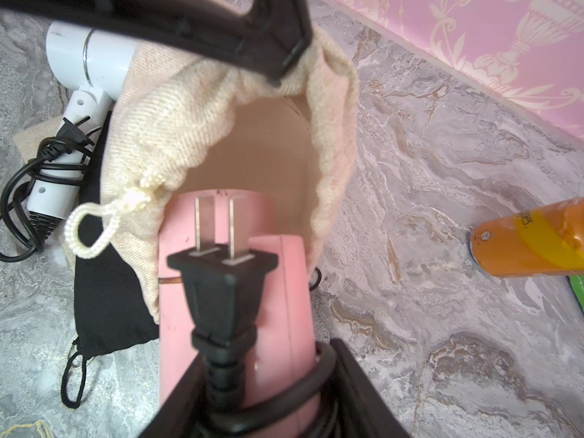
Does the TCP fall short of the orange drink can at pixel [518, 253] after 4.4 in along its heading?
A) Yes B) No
A)
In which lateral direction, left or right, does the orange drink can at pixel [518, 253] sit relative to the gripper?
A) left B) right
B)
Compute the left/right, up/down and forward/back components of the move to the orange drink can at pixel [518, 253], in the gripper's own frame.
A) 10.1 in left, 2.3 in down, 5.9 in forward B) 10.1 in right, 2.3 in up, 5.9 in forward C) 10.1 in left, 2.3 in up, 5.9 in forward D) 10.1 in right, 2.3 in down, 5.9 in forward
D)
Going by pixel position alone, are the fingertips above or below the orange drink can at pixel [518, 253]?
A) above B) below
B)
